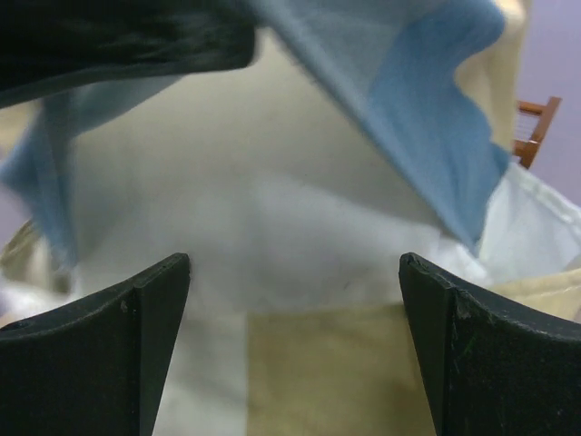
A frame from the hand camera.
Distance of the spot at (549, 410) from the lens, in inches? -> about 2.5 in
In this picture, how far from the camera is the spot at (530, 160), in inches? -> about 13.8 in
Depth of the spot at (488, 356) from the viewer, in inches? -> about 3.2 in
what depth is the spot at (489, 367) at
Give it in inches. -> about 3.2 in
